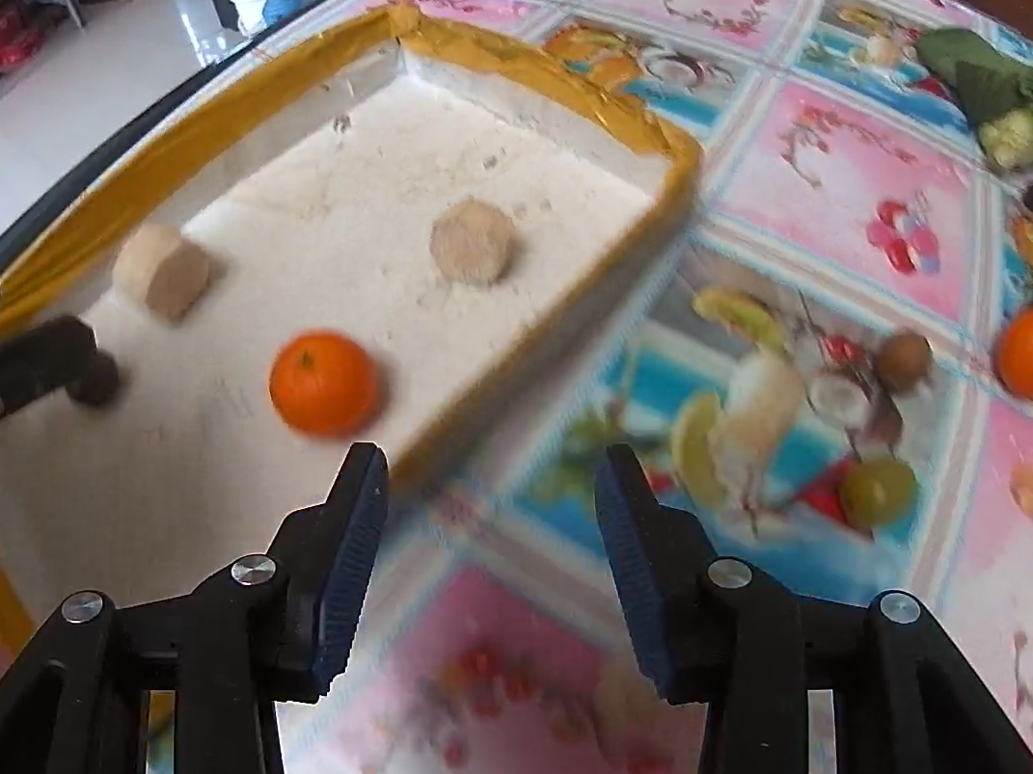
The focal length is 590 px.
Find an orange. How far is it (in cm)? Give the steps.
Position in the image: (325, 390)
Endpoints: (269, 383), (379, 383)
Apparent size = 379 - 269 = 110 px
Actual size ~ 3.5 cm
Depth = focal length * actual size / apparent size = 590 * 3.5 / 110 = 18.8 cm
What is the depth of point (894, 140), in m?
0.257
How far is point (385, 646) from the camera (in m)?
0.150
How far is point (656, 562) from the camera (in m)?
0.081
